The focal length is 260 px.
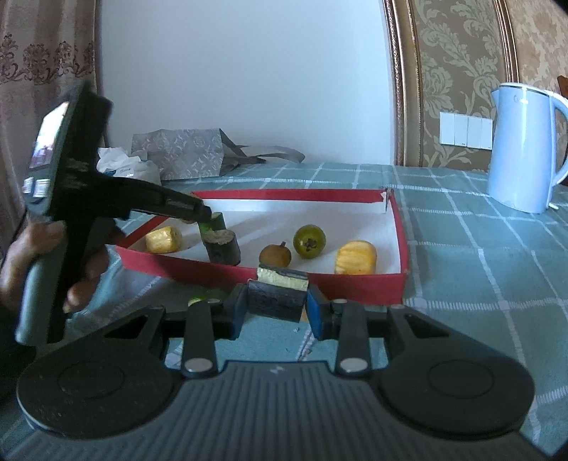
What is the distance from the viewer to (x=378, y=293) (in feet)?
0.637

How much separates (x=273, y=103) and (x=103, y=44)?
97.9 centimetres

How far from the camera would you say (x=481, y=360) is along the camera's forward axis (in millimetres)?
47

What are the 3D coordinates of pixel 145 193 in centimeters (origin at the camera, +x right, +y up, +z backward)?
(-9.3, 2.3, -17.0)

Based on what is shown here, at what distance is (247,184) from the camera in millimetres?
553

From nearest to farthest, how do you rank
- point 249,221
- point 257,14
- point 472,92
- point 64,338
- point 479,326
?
point 479,326
point 64,338
point 249,221
point 472,92
point 257,14

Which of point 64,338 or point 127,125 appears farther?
point 127,125

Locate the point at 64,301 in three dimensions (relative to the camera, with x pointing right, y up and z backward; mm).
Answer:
(-168, -60, -153)

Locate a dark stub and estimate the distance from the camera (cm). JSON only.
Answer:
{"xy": [222, 246], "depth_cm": 26.6}

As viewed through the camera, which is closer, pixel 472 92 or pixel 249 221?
pixel 249 221

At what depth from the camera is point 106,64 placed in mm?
893

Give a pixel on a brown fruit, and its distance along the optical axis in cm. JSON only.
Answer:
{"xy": [274, 254], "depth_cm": 25.7}

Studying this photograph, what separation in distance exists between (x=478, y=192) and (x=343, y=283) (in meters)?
0.422

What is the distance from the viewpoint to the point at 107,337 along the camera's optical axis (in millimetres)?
61

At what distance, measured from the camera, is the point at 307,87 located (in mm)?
735

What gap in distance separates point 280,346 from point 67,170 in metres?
0.196

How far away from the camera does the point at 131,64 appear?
2.829 ft

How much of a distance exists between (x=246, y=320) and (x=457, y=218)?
33.0 centimetres

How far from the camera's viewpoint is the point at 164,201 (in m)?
0.180
